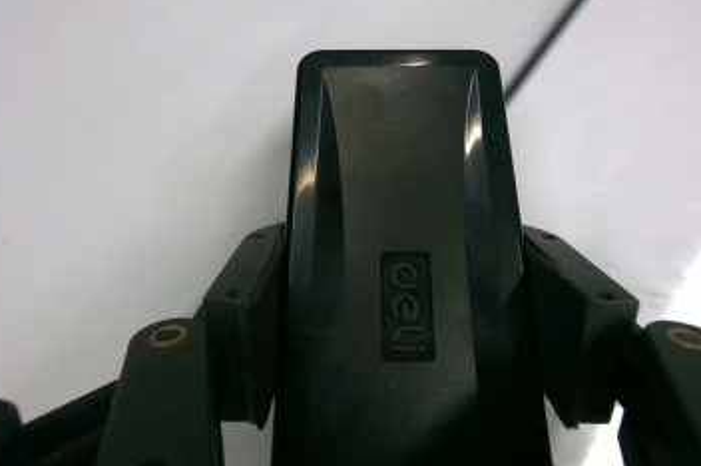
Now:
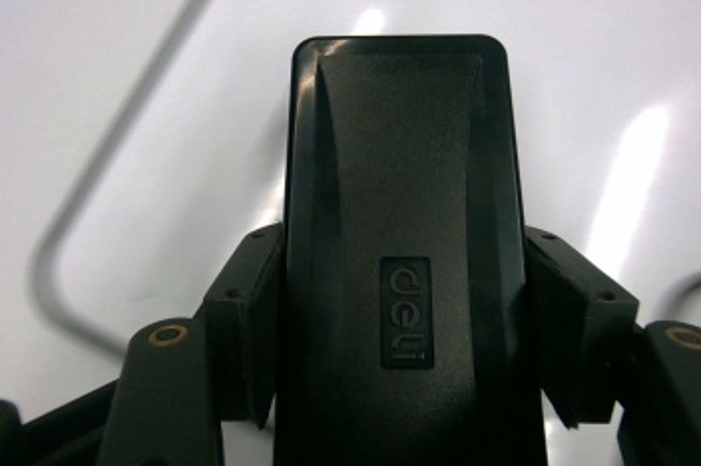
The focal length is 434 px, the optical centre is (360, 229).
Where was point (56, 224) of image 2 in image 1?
hidden
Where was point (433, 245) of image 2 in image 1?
moved
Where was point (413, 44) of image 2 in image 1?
moved
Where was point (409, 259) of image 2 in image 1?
moved
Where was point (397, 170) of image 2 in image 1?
moved
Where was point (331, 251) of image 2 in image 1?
moved
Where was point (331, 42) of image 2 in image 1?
moved
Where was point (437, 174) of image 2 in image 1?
moved
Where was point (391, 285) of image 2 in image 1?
moved
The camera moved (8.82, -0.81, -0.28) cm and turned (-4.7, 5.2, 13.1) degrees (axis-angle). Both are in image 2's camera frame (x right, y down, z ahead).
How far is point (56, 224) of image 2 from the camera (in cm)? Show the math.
In image 1: hidden, so can't triangulate
Depth by eye ≈ 12.9 cm
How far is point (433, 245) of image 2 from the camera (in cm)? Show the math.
In image 1: it moved, so can't triangulate
Depth by eye ≈ 7.9 cm
